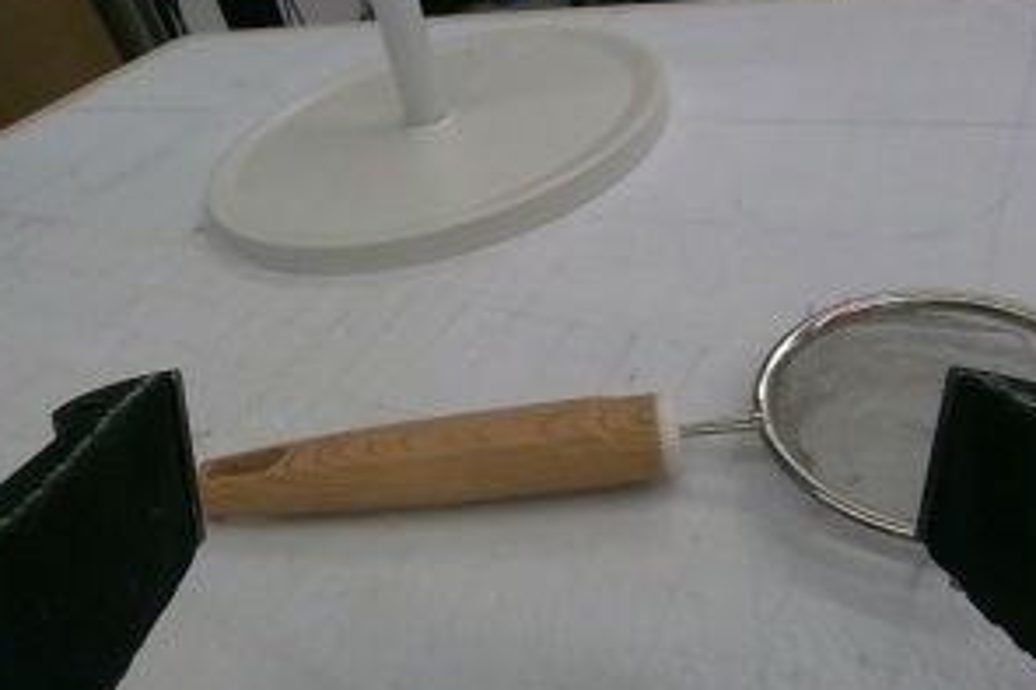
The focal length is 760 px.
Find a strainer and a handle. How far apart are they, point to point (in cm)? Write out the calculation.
Strainer: at (848, 383), depth: about 17.8 cm
Handle: at (596, 443), depth: about 16.0 cm
Difference across the image: about 6.3 cm
Depth difference = 17.8 - 16.0 = 1.8 cm
Straight-line distance = sqrt(difference across the image^2 + depth difference^2) = sqrt(6.3^2 + 1.8^2) = 6.6 cm
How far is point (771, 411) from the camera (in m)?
0.170
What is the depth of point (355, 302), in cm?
25.8
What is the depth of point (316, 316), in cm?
25.7
